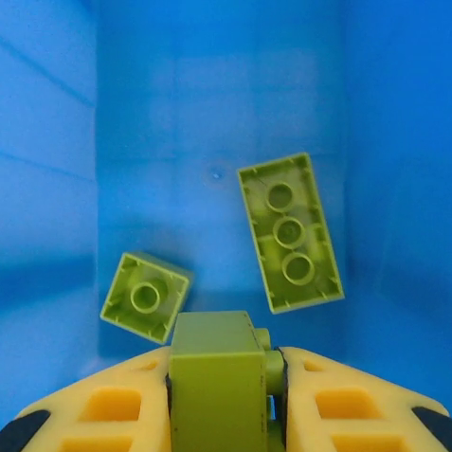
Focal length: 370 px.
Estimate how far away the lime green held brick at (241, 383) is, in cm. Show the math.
Physical span ≈ 2.2 cm
Edges: (171, 383), (281, 383)
Span in pixels = 281 - 171 = 110 px
Distance = focal length · physical span / span in pixels = 370 · 2.2 / 110 = 7.4 cm
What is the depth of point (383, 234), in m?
0.129
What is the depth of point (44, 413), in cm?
6.1
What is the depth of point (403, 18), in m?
0.111
